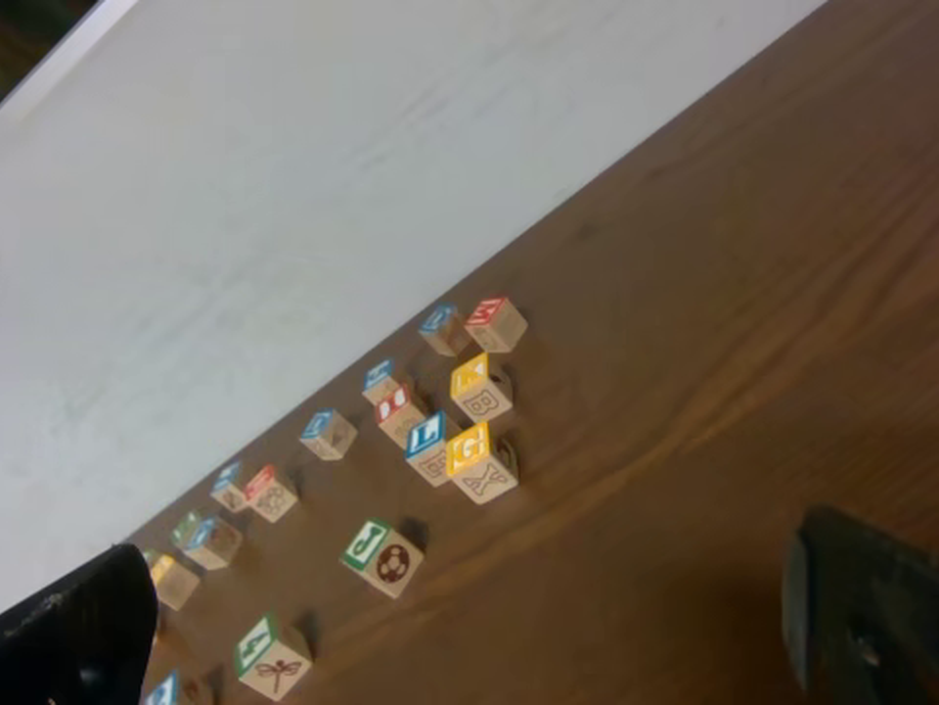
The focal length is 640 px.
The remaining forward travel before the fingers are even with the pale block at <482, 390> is 30 centimeters.
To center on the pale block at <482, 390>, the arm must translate right.
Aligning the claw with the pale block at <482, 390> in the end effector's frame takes 2 centimeters right and 13 centimeters down.
